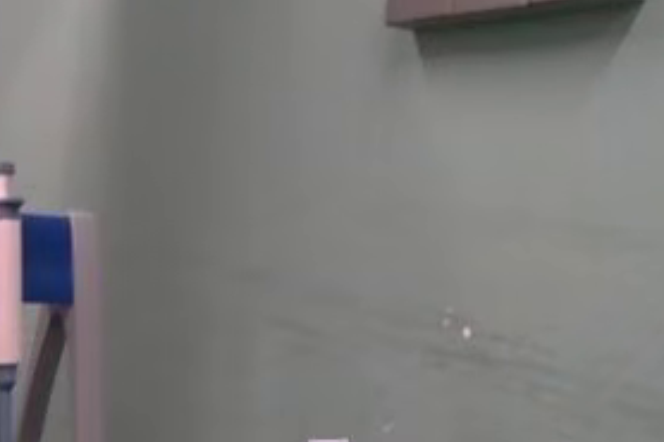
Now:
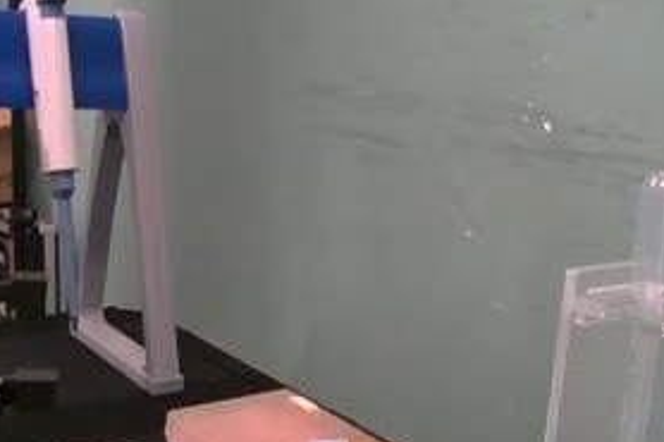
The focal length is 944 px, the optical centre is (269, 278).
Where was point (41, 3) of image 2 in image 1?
out of view
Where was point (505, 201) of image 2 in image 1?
[425, 399]
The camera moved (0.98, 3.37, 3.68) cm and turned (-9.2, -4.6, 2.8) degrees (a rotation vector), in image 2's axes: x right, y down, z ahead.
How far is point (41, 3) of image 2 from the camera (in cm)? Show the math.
In image 1: out of view, so can't triangulate
Estimated depth ≈ 62.8 cm
